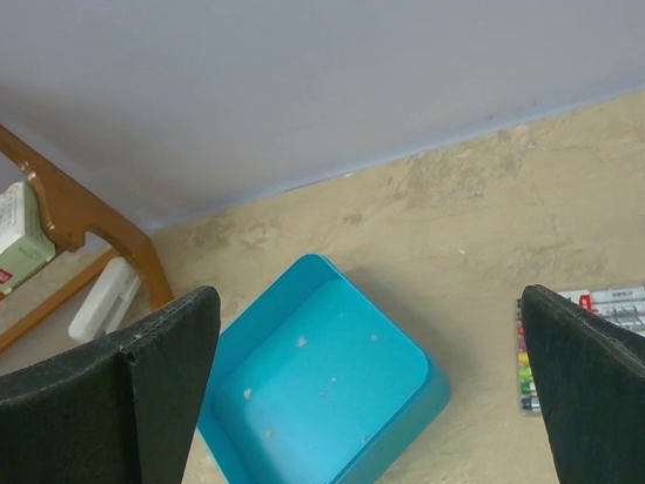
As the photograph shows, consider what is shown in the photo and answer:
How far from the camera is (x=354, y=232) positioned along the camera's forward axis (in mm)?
561

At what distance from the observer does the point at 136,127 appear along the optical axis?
0.579 meters

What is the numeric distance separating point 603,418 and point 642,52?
19.93 inches

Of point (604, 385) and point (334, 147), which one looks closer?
point (604, 385)

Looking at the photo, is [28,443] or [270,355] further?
[270,355]

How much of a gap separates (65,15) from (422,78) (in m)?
0.330

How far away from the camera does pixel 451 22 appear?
1.497 feet

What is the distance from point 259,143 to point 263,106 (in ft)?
0.182

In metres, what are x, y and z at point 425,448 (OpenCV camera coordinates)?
(0.084, 0.167, 0.406)

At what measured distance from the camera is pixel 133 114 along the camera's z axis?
56.4cm

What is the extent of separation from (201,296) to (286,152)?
1.573ft

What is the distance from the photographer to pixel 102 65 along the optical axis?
1.679ft

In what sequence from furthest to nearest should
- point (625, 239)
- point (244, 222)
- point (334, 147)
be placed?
point (244, 222) → point (334, 147) → point (625, 239)

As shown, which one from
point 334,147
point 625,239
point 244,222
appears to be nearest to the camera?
point 625,239

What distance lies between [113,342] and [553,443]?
0.102 metres

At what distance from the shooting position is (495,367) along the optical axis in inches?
16.27

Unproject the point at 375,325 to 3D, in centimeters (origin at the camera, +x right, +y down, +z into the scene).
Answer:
(5.1, 8.0, 48.4)

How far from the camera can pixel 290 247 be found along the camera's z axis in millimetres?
591

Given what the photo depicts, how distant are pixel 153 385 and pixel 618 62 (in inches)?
21.14

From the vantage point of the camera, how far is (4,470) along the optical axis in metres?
0.067

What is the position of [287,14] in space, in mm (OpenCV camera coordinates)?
(-30, -202, 459)

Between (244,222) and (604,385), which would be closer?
(604,385)

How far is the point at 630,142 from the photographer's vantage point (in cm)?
46.2
